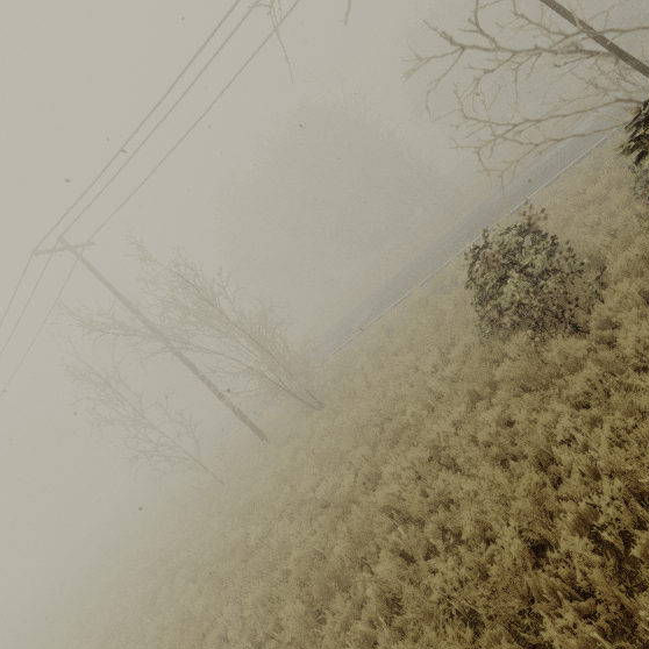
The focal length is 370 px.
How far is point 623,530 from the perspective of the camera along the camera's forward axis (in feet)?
14.5

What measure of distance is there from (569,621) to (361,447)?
18.6 feet

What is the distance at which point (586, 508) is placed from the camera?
180 inches

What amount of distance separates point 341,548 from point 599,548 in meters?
4.38

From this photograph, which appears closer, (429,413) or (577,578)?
(577,578)

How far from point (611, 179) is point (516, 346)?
23.7 feet

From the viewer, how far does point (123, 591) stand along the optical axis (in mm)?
15804

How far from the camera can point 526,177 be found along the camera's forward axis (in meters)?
18.6

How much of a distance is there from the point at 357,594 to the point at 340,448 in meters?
4.23

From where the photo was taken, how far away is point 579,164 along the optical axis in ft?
48.6

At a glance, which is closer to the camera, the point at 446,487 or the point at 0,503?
the point at 446,487

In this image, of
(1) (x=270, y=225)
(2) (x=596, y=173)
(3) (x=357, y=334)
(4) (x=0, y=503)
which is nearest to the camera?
(2) (x=596, y=173)

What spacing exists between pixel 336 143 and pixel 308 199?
5680mm

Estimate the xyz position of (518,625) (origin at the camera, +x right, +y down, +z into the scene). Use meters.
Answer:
(2.25, 3.47, 4.50)

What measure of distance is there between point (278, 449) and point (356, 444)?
5963mm

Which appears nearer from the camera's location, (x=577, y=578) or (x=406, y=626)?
(x=577, y=578)

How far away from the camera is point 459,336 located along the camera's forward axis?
10542 millimetres

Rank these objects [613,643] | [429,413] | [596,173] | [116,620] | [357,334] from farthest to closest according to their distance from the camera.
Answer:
1. [357,334]
2. [116,620]
3. [596,173]
4. [429,413]
5. [613,643]

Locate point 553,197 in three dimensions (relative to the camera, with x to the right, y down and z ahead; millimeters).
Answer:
(7879, -4415, 12613)

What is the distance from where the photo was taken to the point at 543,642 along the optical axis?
165 inches

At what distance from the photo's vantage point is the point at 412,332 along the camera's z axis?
13.1m

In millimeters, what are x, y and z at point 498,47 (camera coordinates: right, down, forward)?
(2839, -4535, 5852)
